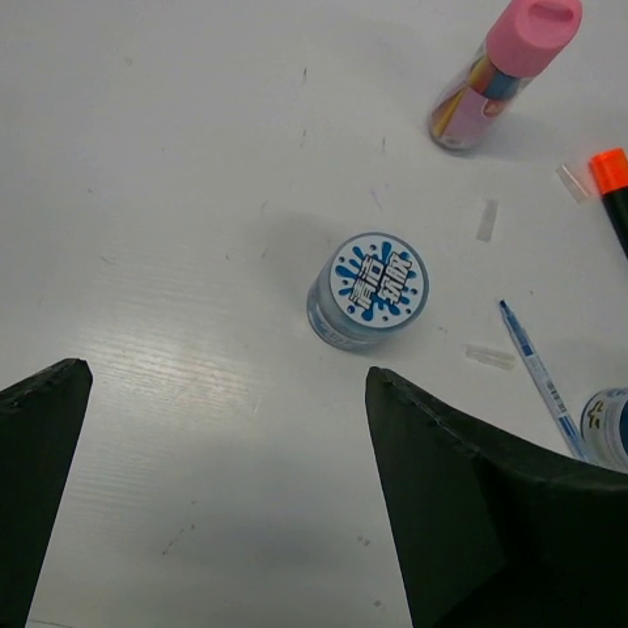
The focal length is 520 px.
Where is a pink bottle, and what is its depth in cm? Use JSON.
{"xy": [534, 29], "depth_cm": 29.1}
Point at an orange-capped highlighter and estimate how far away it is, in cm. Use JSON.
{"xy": [612, 170], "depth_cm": 39.7}
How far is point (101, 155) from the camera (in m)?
0.394
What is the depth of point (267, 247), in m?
0.385
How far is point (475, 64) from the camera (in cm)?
33.9
